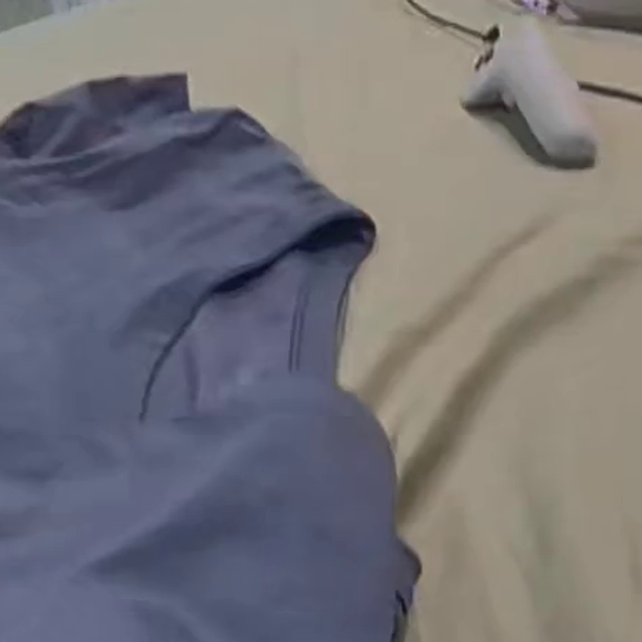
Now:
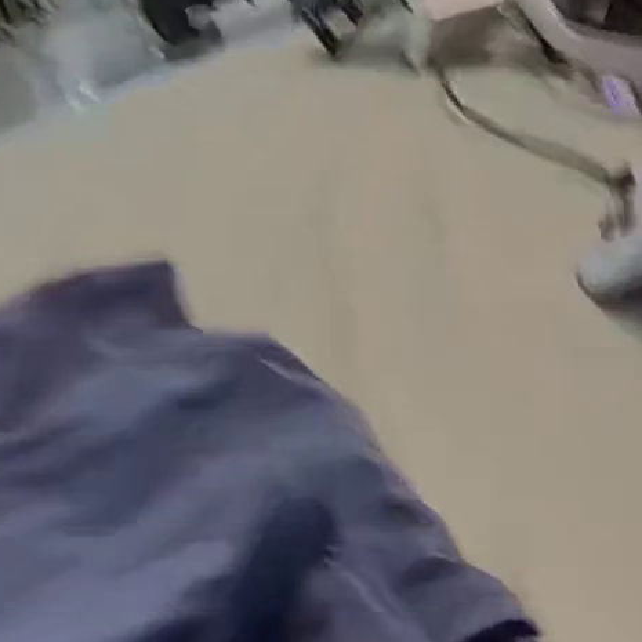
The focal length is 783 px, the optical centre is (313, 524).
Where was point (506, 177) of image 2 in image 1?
[432, 47]
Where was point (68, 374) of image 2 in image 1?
[101, 136]
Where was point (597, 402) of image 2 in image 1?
[446, 151]
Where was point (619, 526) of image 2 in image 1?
[440, 199]
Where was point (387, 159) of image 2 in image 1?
[351, 34]
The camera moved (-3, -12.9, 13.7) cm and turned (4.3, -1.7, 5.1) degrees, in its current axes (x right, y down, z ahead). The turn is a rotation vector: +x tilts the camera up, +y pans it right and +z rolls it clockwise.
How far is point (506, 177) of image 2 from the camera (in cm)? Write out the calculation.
Same point in image 1: (432, 47)
Lens distortion: too large to triangulate
Depth by eye ~ 38.0 cm
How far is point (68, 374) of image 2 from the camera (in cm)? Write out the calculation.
Same point in image 1: (101, 136)
Lens distortion: too large to triangulate
Depth by eye ~ 30.9 cm
